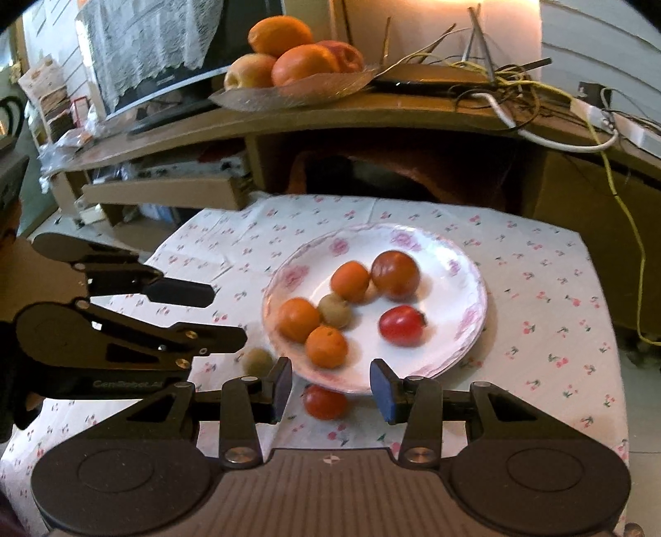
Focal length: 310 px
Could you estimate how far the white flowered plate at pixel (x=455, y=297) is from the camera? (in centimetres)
25 centimetres.
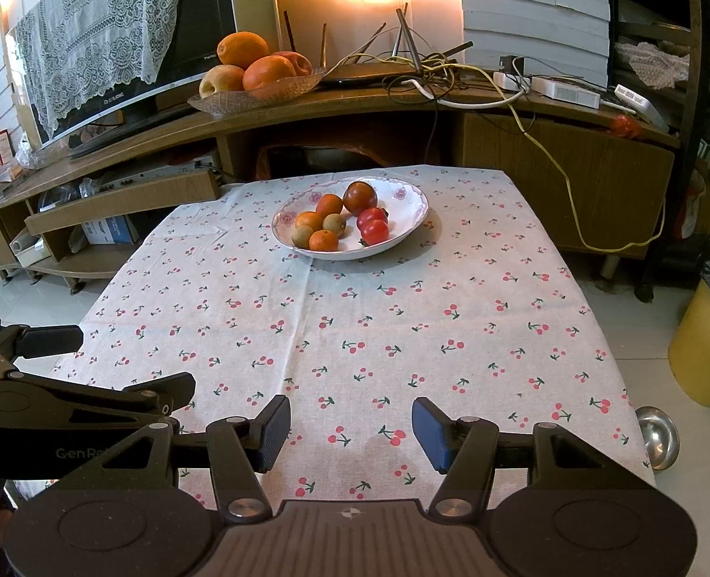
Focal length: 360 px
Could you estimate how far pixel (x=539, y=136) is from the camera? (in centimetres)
48 centimetres.
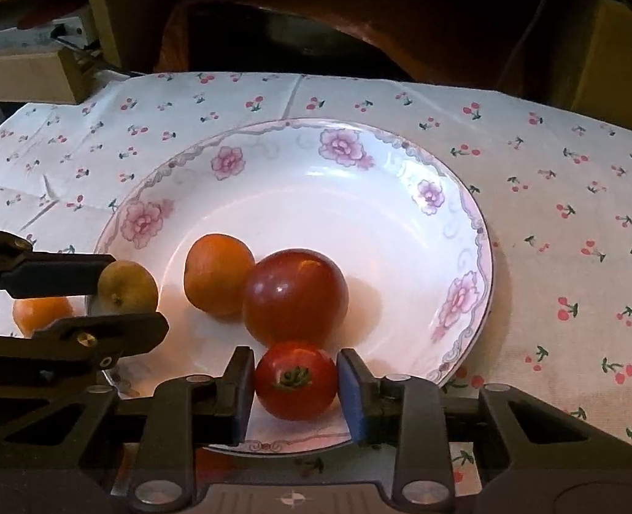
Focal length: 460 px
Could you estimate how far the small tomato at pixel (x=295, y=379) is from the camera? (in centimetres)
13 centimetres.
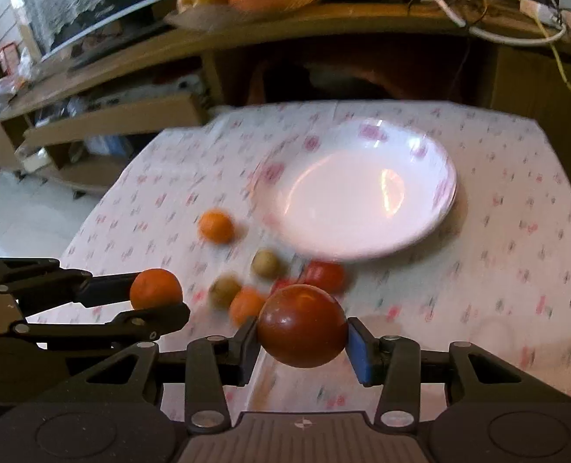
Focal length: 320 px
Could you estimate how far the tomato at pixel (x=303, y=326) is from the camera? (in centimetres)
12 centimetres.
